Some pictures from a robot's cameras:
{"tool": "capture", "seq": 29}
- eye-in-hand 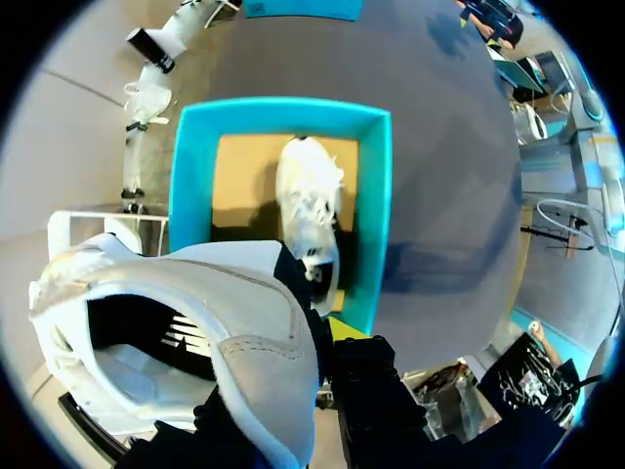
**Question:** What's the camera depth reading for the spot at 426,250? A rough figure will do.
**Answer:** 42 cm

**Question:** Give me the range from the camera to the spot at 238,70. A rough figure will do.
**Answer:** 33 cm

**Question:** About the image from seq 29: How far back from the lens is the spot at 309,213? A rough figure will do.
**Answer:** 30 cm

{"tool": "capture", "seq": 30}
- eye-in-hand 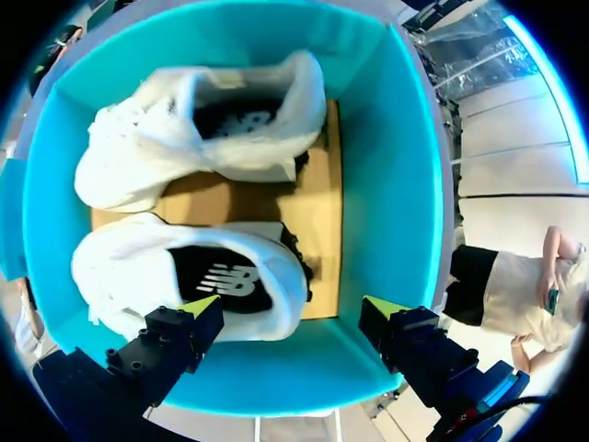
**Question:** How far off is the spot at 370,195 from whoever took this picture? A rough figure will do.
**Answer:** 16 cm

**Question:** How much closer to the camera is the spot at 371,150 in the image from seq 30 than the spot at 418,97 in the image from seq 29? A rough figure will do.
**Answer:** 21 cm

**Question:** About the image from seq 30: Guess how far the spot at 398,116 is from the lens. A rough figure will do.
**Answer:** 11 cm

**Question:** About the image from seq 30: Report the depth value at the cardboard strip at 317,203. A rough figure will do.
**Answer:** 22 cm

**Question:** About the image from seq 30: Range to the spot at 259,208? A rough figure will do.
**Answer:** 21 cm

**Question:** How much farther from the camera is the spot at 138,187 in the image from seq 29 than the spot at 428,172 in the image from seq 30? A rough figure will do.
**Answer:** 94 cm

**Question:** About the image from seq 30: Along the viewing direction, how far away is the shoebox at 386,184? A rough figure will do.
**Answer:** 14 cm

